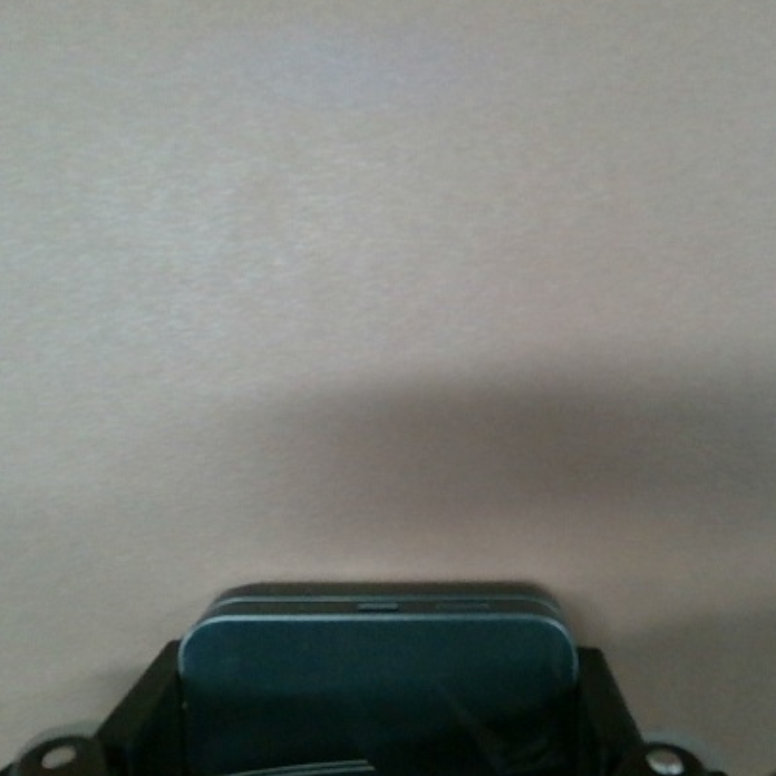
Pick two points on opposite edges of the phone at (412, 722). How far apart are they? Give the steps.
True size ≈ 6.9 cm
Endpoints: (186, 722), (571, 722)
Apparent size = 571 − 186 = 385 px
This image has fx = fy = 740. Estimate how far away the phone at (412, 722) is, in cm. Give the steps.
Distance = focal length × true size ÷ apparent size = 740 × 6.9 ÷ 385 = 13.3 cm
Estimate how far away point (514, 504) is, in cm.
14.5
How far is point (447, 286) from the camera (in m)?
0.14
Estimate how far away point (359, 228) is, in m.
0.14
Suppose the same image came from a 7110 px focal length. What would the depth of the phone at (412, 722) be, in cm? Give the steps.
Distance = focal length × true size ÷ apparent size = 7110 × 6.9 ÷ 385 = 127.4 cm
